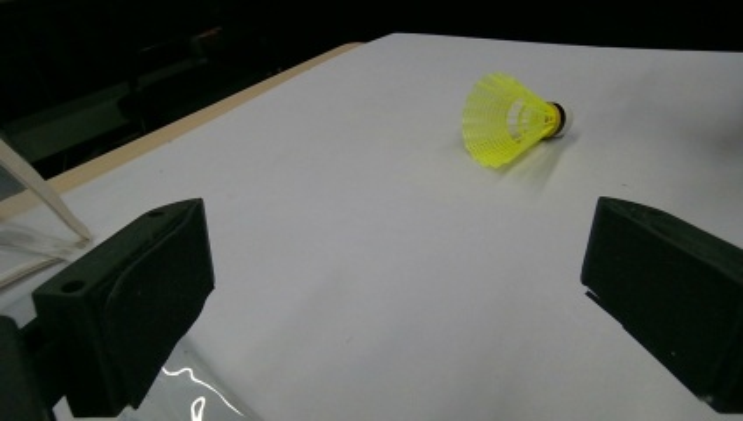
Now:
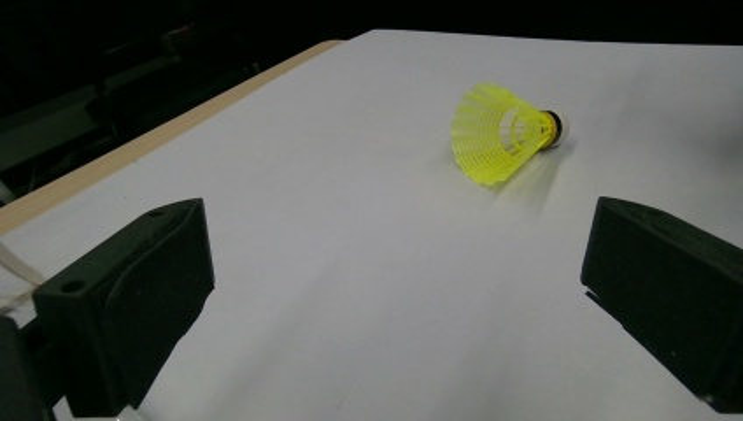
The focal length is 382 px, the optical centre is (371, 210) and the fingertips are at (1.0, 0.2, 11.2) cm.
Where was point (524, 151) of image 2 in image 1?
[529, 139]
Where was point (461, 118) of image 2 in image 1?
[471, 107]
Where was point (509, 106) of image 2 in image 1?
[516, 96]
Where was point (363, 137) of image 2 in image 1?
[378, 126]
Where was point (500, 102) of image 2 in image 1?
[508, 92]
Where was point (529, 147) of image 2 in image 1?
[534, 134]
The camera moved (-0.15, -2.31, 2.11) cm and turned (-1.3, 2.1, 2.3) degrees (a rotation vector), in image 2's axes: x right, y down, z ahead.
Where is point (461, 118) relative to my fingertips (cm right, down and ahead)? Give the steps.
In image 1: (471, 107)
Lens distortion: small
Without the rotation = (471, 107) rotated by (1.3, -2.1, -2.3) degrees = (452, 95)
Parallax in y = 95 − 118 = -23 px
Pixels from centre = 95 − 210 = -115 px
Depth = (focal length × move down − pixels from centre × move ahead) / parallax = (382 × (-2.31) − (-115) × 2.11) / (-23) = (-882.42 − (-242.65)) / (-23) = -639.77 / (-23) = 27.8 cm
Right of the camera = (x − centre x) × depth / focal length = (461 − 371) × 27.8 / 382 = 6.5 cm
Down from the camera = (y − centre y) × depth / focal length = (118 − 210) × 27.8 / 382 = -6.7 cm
Offset = (right, down, depth) − fingertips = (6.5, -6.7, 27.8) − (1.0, 0.2, 11.2) = (5.5, -6.9, 16.6) cm
Between the fingers? no
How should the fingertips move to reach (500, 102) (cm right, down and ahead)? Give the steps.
In image 1: (508, 92)
Lens distortion: small
Without the rotation = (508, 92) rotated by (1.3, -2.1, -2.3) degrees = (488, 79)
Parallax in y = 79 − 102 = -23 px
Pixels from centre = 79 − 210 = -131 px
Depth = (focal length × move down − pixels from centre × move ahead) / parallax = (382 × (-2.31) − (-131) × 2.11) / (-23) = (-882.42 − (-276.41)) / (-23) = -606.01 / (-23) = 26.3 cm
Right of the camera = (x − centre x) × depth / focal length = (500 − 371) × 26.3 / 382 = 8.9 cm
Down from the camera = (y − centre y) × depth / focal length = (102 − 210) × 26.3 / 382 = -7.4 cm
Offset = (right, down, depth) − fingertips = (8.9, -7.4, 26.3) − (1.0, 0.2, 11.2) = (7.9, -7.6, 15.1) cm
Between the fingers? no
